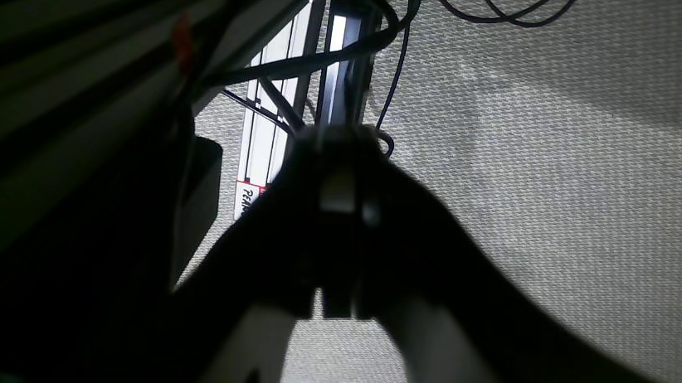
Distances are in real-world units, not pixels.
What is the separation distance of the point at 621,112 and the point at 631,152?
0.219 ft

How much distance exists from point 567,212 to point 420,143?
0.249 metres

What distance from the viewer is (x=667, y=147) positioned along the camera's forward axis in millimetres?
597

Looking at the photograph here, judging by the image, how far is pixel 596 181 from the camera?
0.641 m

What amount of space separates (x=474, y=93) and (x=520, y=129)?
8.4 cm

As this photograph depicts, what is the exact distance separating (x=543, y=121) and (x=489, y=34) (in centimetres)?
14.3

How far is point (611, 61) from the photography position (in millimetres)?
541

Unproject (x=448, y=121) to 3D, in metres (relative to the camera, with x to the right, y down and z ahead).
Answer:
(0.146, -0.096, 0.613)

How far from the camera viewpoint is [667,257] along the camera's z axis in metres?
0.708

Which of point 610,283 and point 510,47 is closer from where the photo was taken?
point 510,47

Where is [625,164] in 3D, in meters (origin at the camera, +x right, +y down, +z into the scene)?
(0.392, -0.037, 0.619)

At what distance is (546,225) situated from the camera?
2.289 ft

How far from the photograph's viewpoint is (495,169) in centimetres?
65.0

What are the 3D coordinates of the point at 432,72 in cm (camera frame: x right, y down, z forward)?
(11.8, -15.3, 57.7)

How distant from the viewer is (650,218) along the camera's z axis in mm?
668

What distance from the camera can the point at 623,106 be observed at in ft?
1.875

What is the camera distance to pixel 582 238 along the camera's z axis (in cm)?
70.5

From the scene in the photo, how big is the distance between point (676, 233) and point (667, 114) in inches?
8.33

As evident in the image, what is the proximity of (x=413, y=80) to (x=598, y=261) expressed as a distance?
0.432 meters
